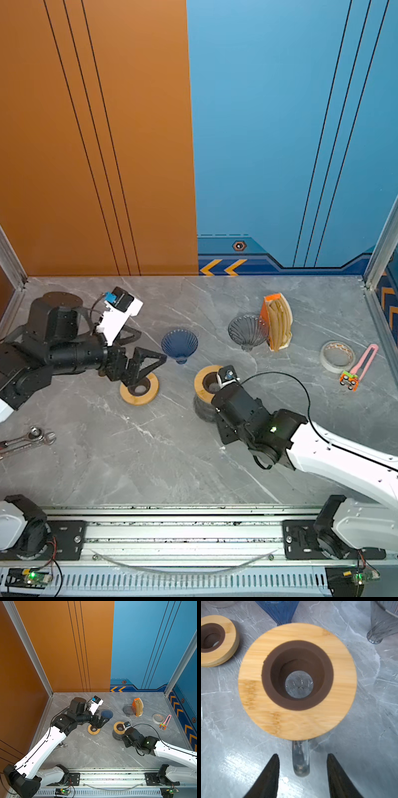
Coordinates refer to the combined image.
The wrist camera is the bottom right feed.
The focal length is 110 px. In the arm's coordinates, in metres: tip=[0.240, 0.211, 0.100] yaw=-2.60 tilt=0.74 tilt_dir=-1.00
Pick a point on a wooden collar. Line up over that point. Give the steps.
Wooden collar: pixel (297, 720)
Going straight down, the gripper lands at: (304, 757)
Error right in the image ≈ -0.004 m
Error up in the image ≈ 0.029 m
Image right, in the arm's axes = (cos(yaw), sin(yaw)) = (cos(-2.60), sin(-2.60)) = (-0.857, -0.516)
Image up, in the arm's axes = (-sin(yaw), cos(yaw)) = (0.516, -0.857)
Move = error right · image right + error up · image up = -0.004 · (-0.857, -0.516) + 0.029 · (0.516, -0.857) = (0.018, -0.023) m
Goal = tip + move = (0.240, 0.211) + (0.018, -0.023) = (0.258, 0.188) m
Distance to move = √(0.018² + (-0.023)²) = 0.029 m
Already lined up (within 0.02 m)? 0.029 ≥ 0.02, so no
